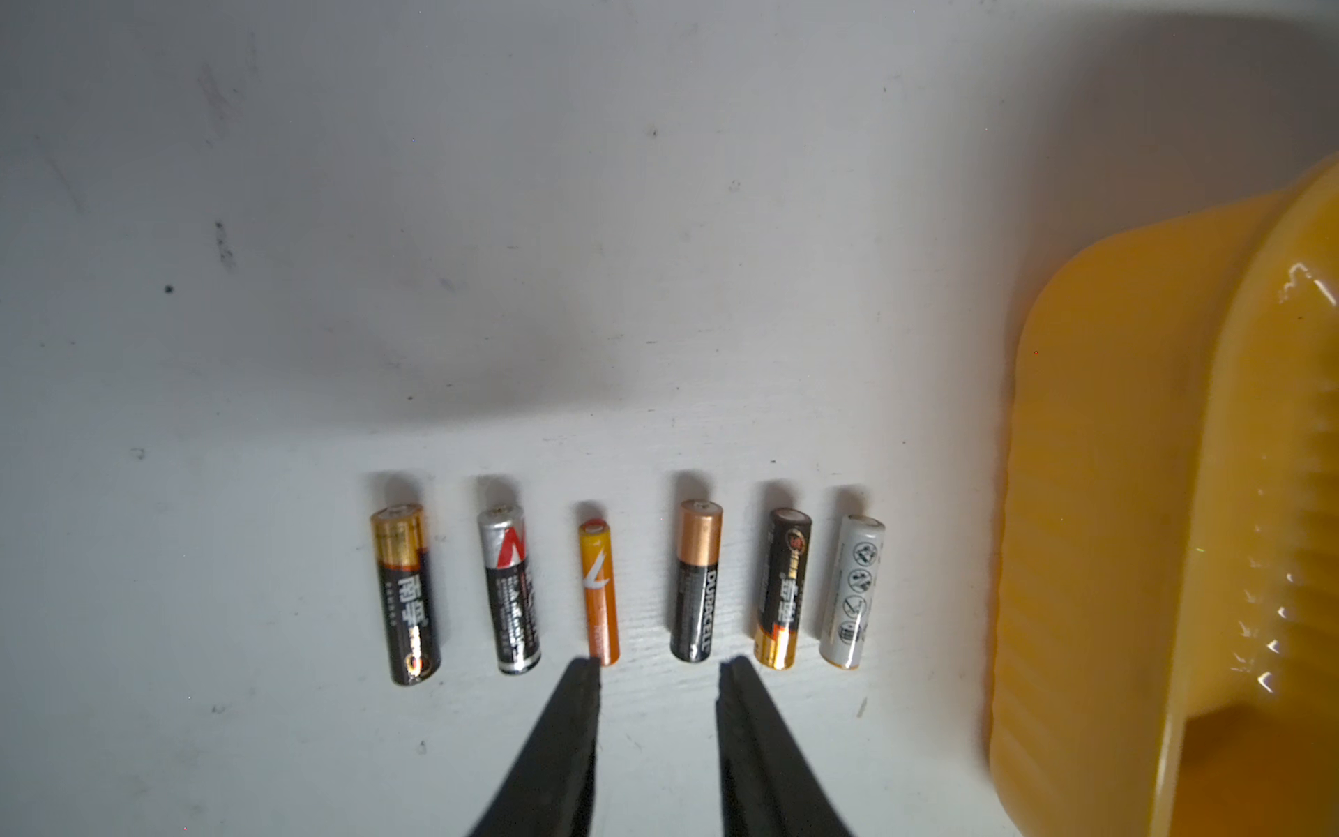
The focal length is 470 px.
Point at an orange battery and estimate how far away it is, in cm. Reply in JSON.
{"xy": [597, 547], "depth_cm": 14.6}
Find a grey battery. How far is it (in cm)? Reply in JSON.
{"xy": [862, 530], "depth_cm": 15.6}
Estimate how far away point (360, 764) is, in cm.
15.4
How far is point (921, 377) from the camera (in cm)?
16.4
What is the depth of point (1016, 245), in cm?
16.2
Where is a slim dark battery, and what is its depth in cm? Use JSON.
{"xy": [397, 524], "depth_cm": 13.4}
